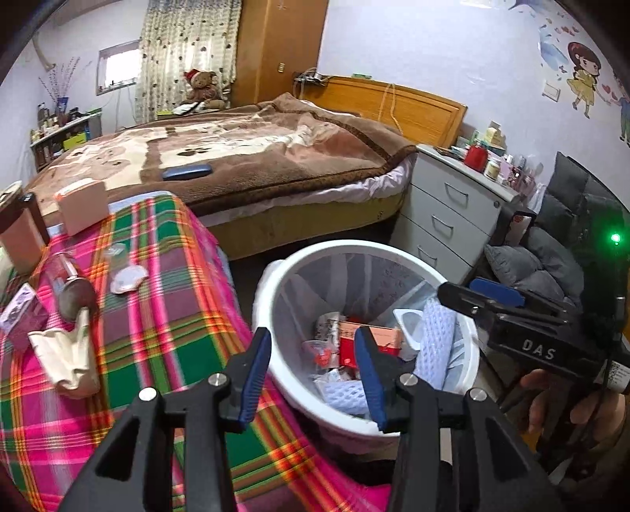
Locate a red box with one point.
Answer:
[386, 338]

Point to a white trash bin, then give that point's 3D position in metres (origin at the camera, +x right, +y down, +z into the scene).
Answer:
[276,276], at (-0.036, 0.004, 0.247)

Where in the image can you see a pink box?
(83, 209)

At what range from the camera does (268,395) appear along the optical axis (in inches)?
6.51

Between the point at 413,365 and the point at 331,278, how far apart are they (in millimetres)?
155

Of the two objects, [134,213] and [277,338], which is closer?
[277,338]

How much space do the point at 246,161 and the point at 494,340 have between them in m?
0.719

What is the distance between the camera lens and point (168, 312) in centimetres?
19.3

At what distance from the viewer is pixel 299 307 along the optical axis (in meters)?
0.299

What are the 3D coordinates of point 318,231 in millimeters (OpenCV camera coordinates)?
(22, -128, 760)

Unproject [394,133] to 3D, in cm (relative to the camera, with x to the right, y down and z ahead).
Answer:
(32.7, -54.5, 80.4)

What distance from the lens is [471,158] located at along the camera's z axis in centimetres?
61.6

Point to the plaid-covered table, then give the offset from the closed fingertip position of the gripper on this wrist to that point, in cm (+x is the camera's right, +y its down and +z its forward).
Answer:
[165, 323], offset (-13.0, 1.1, 5.5)

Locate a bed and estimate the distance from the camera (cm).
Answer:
(256, 158), 64.6 cm

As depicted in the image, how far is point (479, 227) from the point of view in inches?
25.81

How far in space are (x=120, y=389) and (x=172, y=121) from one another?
66.08 inches

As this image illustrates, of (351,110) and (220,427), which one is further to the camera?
(351,110)

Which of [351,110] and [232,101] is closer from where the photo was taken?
[351,110]

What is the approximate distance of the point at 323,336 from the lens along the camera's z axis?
324mm

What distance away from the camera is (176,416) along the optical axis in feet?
0.200

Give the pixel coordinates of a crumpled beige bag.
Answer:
(67,355)

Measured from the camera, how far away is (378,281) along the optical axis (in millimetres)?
338

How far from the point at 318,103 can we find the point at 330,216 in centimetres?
136.7
